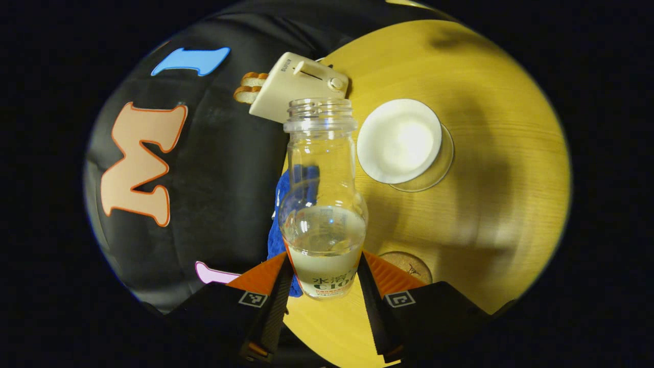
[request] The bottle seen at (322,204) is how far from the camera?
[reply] Looks like 8.6 centimetres.
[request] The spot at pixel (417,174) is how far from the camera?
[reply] Looks like 10.8 centimetres.
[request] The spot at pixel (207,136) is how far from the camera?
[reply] Looks like 32.7 centimetres.
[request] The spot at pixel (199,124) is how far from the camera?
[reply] Looks like 30.4 centimetres.
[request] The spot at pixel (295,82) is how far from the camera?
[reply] Looks like 20.8 centimetres.
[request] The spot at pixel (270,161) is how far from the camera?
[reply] Looks like 45.0 centimetres.
